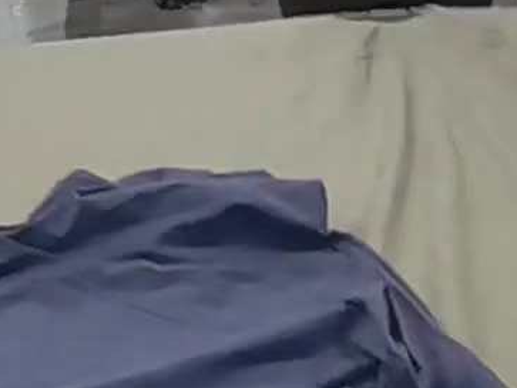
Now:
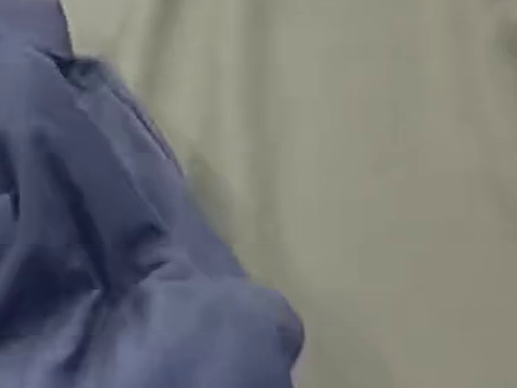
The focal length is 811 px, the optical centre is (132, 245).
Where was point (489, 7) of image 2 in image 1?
out of view
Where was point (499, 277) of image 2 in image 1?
out of view
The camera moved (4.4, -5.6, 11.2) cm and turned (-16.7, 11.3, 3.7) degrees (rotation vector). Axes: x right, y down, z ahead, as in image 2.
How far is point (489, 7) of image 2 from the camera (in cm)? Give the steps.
Same point in image 1: out of view, so can't triangulate
Estimated depth ≈ 37.4 cm
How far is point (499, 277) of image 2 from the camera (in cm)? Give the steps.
Same point in image 1: out of view, so can't triangulate
Estimated depth ≈ 25.1 cm
